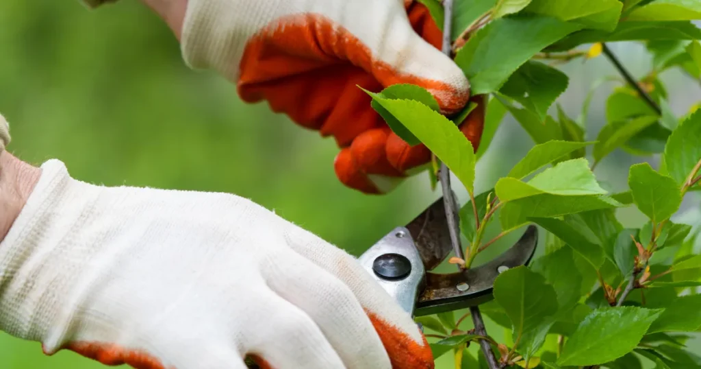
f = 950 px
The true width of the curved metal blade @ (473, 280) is seventeen millimetres.
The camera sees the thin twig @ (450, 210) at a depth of four hundred sixty-seven millimetres.
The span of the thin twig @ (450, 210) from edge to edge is six millimetres.
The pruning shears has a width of fifty-six millimetres.
